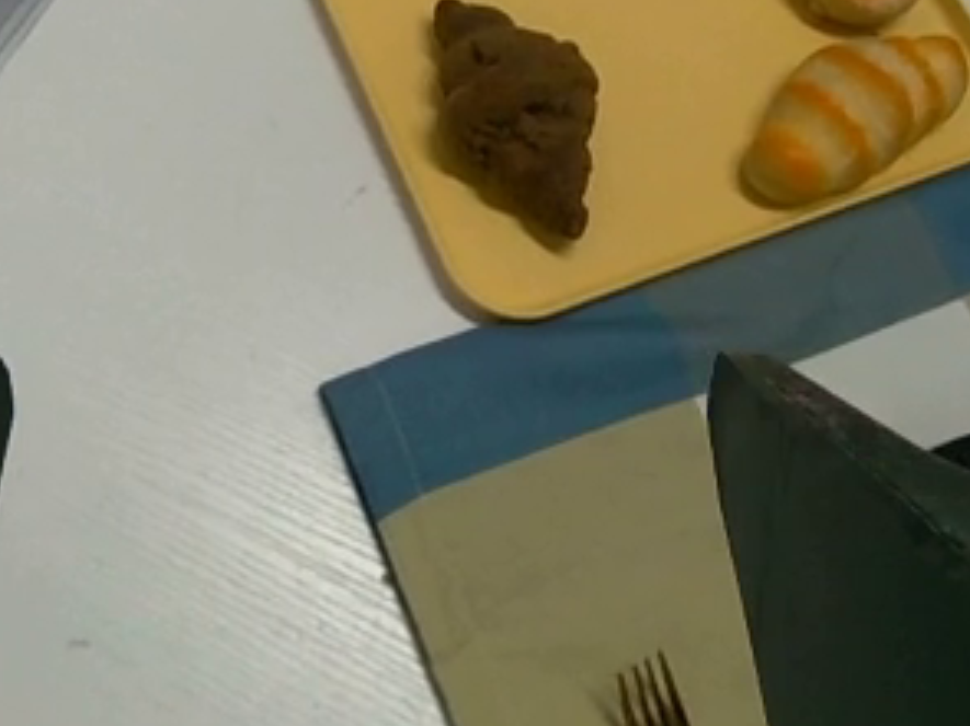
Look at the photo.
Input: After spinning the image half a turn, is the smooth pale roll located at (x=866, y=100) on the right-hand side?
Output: no
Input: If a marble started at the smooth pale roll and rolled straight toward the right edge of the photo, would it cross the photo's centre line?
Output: no
